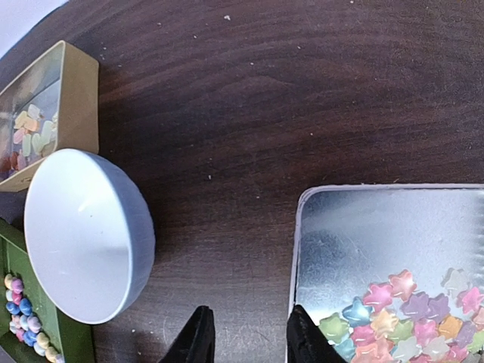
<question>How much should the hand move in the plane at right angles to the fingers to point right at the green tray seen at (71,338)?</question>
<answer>Left 16.9 cm / down 12.1 cm.</answer>
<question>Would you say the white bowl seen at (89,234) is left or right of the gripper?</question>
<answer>Left.</answer>
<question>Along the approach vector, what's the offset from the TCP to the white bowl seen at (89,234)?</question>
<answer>8.7 cm.</answer>
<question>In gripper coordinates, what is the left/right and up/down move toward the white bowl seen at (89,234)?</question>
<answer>Left 13.2 cm / down 2.8 cm.</answer>
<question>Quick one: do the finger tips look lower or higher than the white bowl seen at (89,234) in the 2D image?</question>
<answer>Lower.</answer>
